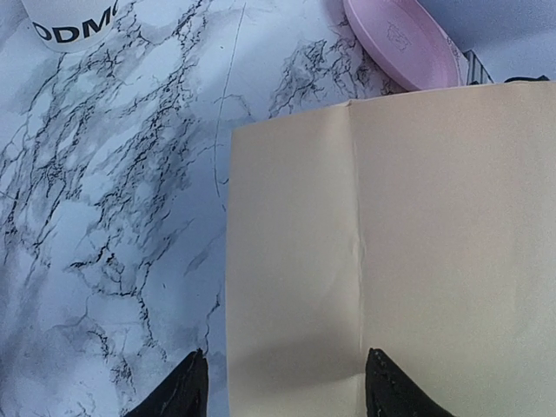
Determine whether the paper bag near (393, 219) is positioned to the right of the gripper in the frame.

Yes

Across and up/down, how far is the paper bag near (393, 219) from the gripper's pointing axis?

3.4 centimetres right; 4.8 centimetres up

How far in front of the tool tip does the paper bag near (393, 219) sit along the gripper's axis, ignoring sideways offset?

About 1.9 centimetres

